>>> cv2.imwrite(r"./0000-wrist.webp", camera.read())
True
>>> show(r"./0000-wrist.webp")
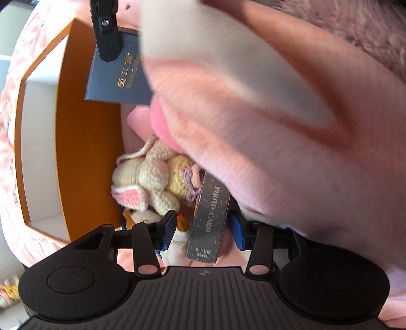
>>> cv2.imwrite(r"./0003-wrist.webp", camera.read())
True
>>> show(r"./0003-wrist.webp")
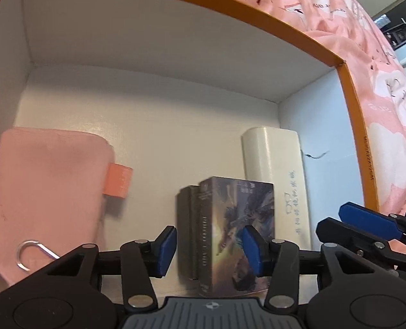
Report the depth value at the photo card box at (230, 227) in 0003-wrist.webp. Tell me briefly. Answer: About 6 in.
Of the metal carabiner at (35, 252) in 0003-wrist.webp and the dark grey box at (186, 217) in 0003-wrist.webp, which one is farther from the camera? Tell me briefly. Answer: The dark grey box is more distant.
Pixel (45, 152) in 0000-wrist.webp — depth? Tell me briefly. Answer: 12 in or so.
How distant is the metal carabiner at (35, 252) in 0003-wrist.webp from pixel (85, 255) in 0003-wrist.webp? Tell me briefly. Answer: About 3 in.
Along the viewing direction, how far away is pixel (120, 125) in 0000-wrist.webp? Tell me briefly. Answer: Its depth is about 10 in.
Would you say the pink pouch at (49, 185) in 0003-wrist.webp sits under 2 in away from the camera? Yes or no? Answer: no
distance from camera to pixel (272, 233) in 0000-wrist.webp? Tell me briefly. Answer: It's about 3 in away.
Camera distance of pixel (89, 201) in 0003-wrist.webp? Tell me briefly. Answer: Estimated at 6 in.
